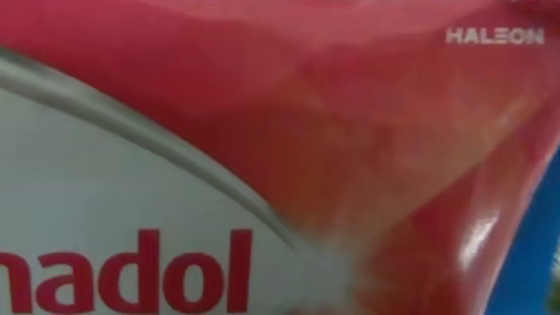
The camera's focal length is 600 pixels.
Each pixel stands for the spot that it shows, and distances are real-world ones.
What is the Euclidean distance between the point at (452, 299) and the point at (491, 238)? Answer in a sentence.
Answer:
The estimated distance from the point at (491, 238) to the point at (452, 299) is 0.8 cm.
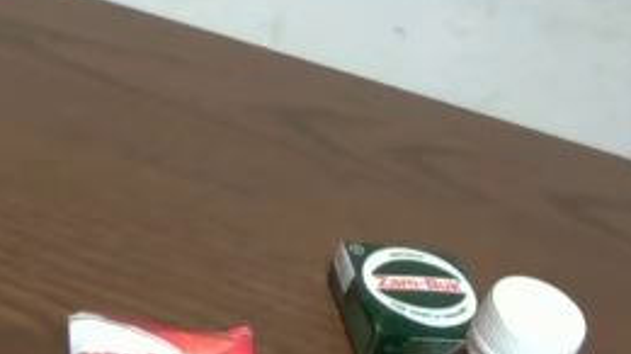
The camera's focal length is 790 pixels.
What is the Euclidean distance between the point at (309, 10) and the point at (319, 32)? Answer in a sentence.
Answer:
The estimated distance from the point at (319, 32) to the point at (309, 10) is 1.9 cm.
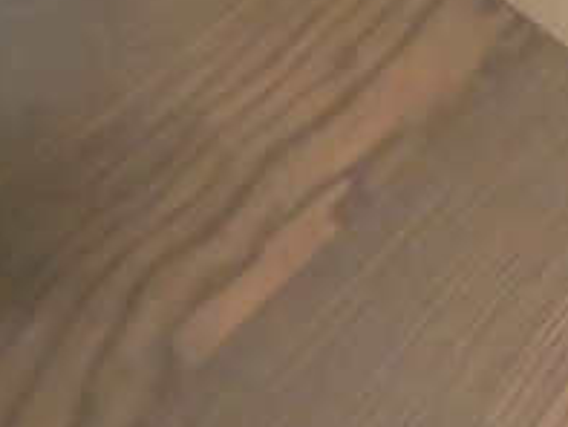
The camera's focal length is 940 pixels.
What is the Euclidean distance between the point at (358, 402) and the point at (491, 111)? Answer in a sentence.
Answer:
The estimated distance from the point at (491, 111) to the point at (358, 402) is 17.6 cm.
